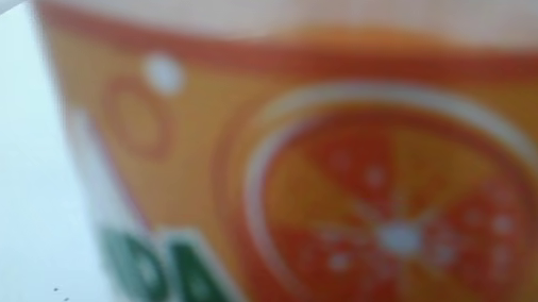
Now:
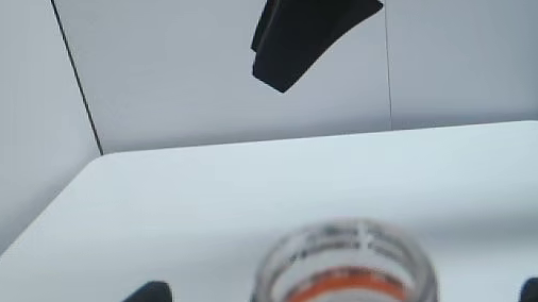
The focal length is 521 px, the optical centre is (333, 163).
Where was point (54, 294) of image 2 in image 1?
out of view
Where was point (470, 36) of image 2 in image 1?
out of view
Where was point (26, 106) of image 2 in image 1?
out of view
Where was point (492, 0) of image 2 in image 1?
out of view
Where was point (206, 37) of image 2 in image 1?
out of view
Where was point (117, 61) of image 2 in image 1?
out of view
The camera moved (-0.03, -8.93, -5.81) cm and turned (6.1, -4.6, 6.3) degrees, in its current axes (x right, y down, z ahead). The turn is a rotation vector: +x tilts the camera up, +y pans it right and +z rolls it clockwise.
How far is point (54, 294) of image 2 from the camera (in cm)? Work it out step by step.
In image 1: out of view, so can't triangulate
Depth by eye ≈ 48.4 cm
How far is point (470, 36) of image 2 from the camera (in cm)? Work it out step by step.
In image 1: out of view, so can't triangulate
Depth by eye ≈ 69.2 cm
